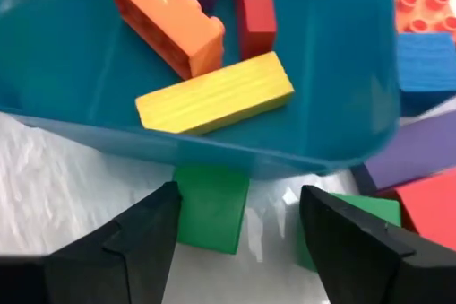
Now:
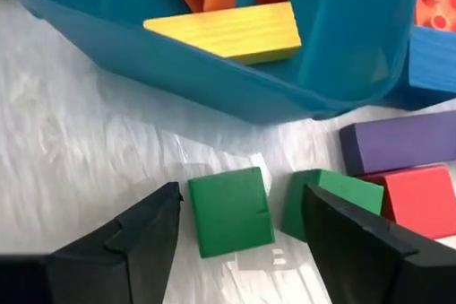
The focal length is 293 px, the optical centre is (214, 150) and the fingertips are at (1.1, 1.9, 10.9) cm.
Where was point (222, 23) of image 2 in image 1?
[211, 86]
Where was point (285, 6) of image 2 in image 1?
[270, 57]
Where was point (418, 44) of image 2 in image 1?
[403, 50]
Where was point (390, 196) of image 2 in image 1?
[407, 210]
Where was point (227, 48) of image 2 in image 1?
[218, 106]
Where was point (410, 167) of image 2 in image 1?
[426, 175]
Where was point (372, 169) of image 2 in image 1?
[384, 185]
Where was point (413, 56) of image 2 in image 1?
[401, 62]
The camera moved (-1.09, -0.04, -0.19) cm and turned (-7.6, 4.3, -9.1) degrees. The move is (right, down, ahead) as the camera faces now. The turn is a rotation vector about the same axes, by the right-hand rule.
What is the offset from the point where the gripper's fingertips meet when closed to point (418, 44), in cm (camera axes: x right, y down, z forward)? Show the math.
In image 1: (403, 50)
Lens distortion: small
With the camera's turn undone = (403, 50) rotated by (7.6, -4.3, 9.1) degrees = (398, 41)
Parallax in x = 398 − 418 = -20 px
Pixels from centre = 398 − 214 = 184 px
Depth = (focal length × move right − pixels from centre × move ahead) / parallax = (293 × (-1.09) − 184 × (-0.19)) / (-20) = (-319.37 − (-34.96)) / (-20) = -284.41 / (-20) = 14.2 cm
Right of the camera ≈ 10.1 cm
Down from the camera ≈ -5.2 cm
From the fingertips = (right, down, depth) − fingertips = (10.1, -5.2, 14.2) − (1.1, 1.9, 10.9) = (9.0, -7.1, 3.3) cm
Between the fingers? no
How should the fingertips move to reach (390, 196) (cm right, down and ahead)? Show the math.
In image 1: (407, 210)
Lens distortion: small
With the camera's turn undone = (407, 210) rotated by (7.6, -4.3, 9.1) degrees = (365, 195)
Parallax in x = 365 − 390 = -25 px
Pixels from centre = 365 − 214 = 151 px
Depth = (focal length × move right − pixels from centre × move ahead) / parallax = (293 × (-1.09) − 151 × (-0.19)) / (-25) = (-319.37 − (-28.69)) / (-25) = -290.68 / (-25) = 11.6 cm
Right of the camera = (x − centre x) × depth / focal length = (390 − 214) × 11.6 / 293 = 7.0 cm
Down from the camera = (y − centre y) × depth / focal length = (196 − 150) × 11.6 / 293 = 1.8 cm
From the fingertips = (right, down, depth) − fingertips = (7.0, 1.8, 11.6) − (1.1, 1.9, 10.9) = (5.9, -0.1, 0.7) cm
Between the fingers? no
